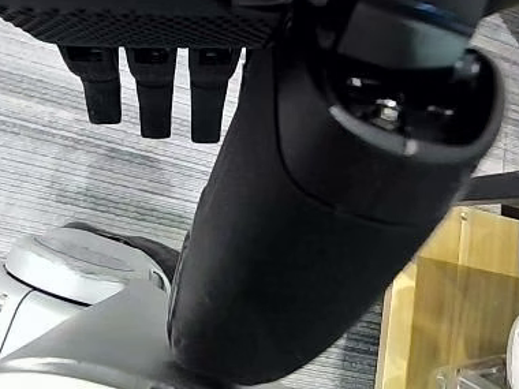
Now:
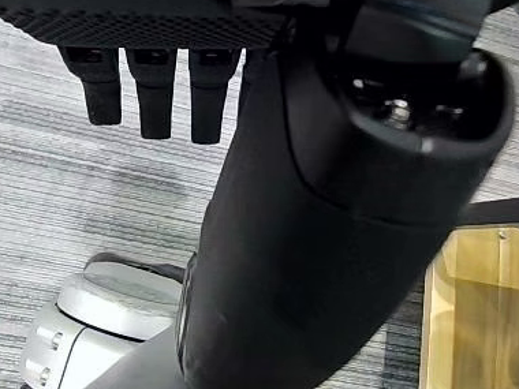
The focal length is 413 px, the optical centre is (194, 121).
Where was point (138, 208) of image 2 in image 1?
[112, 180]
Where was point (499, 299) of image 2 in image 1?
[457, 277]
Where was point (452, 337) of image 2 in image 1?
[412, 312]
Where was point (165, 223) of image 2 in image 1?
[140, 196]
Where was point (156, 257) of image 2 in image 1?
[129, 229]
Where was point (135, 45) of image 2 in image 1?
on the gripper
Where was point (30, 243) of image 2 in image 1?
out of view
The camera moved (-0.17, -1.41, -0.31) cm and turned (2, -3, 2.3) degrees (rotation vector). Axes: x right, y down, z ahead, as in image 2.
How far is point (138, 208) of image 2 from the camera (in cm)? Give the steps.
In image 1: (112, 180)
Lens distortion: small
Without the rotation = (112, 180) rotated by (-2, 3, -2.3) degrees = (137, 197)
Parallax in y = 197 − 208 = -11 px
Pixels from centre = 197 − 121 = 76 px
Depth = (focal length × move down − pixels from centre × move ahead) / parallax = (413 × (-1.41) − 76 × (-0.31)) / (-11) = (-582.33 − (-23.56)) / (-11) = -558.77 / (-11) = 50.8 cm
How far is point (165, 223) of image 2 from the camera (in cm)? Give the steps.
In image 1: (140, 196)
Lens distortion: small
Without the rotation = (140, 196) rotated by (-2, 3, -2.3) degrees = (165, 212)
Parallax in y = 212 − 223 = -11 px
Pixels from centre = 212 − 121 = 91 px
Depth = (focal length × move down − pixels from centre × move ahead) / parallax = (413 × (-1.41) − 91 × (-0.31)) / (-11) = (-582.33 − (-28.21)) / (-11) = -554.12 / (-11) = 50.4 cm
